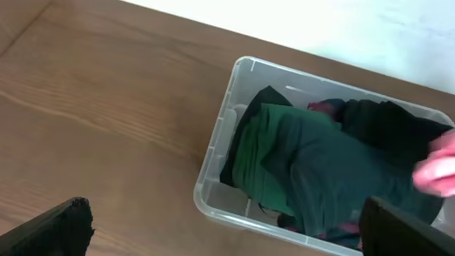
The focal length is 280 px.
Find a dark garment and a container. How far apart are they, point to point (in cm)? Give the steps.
Dark garment: pixel (331, 171), depth ≈ 38.7 cm
Container: pixel (223, 202), depth ≈ 49.2 cm
Difference across the image ≈ 16.6 cm
Depth difference = 49.2 - 38.7 = 10.5 cm
Total distance = √(difference across the image² + depth difference²) = √(16.6² + 10.5²) = 19.6 cm
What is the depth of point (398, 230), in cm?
7.1
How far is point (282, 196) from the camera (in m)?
0.39
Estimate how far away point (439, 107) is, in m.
0.67
